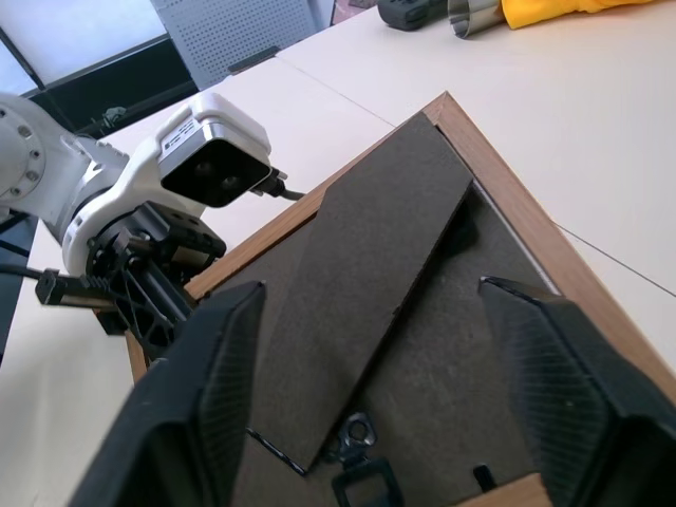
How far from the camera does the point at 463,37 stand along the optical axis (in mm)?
536

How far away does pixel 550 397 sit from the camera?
71 mm

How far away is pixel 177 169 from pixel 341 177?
0.264 feet

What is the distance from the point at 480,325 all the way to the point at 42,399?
350mm

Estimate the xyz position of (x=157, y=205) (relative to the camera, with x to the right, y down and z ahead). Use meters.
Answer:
(-0.085, -0.023, 0.203)

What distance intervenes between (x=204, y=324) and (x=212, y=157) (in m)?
0.135

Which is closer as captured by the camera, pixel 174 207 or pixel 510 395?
pixel 510 395

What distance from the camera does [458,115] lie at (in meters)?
0.152

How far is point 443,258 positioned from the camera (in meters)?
0.133

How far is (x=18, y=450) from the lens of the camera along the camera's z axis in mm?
294

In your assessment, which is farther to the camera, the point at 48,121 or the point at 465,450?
the point at 48,121

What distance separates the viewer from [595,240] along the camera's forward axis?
0.260 m

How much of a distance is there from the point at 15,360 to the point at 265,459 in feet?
1.112

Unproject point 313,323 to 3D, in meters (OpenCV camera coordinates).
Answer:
(-0.006, 0.024, 0.144)

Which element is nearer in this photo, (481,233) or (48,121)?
(481,233)

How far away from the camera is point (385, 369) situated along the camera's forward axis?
12.9cm

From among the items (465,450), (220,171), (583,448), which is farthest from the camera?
(220,171)

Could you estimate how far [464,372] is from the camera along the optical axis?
0.117m

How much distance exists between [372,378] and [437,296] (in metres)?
0.033

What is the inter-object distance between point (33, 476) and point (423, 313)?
303 millimetres

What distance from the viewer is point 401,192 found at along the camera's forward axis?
5.58 inches

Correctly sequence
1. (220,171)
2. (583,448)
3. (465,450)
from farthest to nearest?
(220,171)
(465,450)
(583,448)

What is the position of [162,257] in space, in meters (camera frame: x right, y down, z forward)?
(-0.078, 0.002, 0.191)
